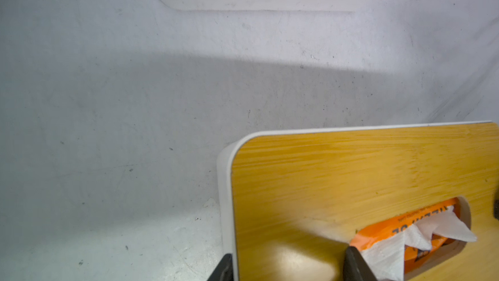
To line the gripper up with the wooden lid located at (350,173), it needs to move 1.3in right.
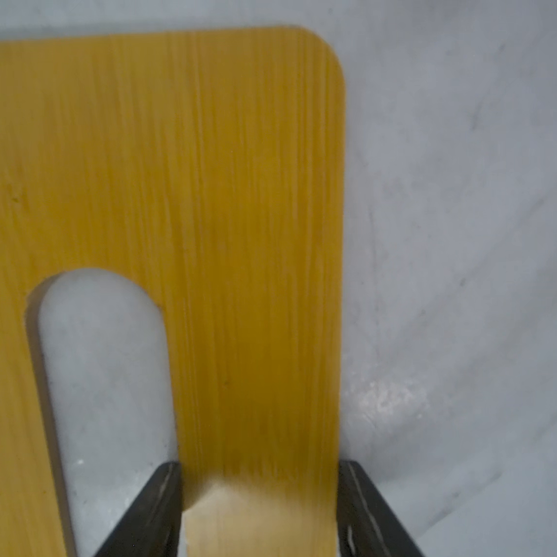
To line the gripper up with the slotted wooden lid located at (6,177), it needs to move 2.4in left.
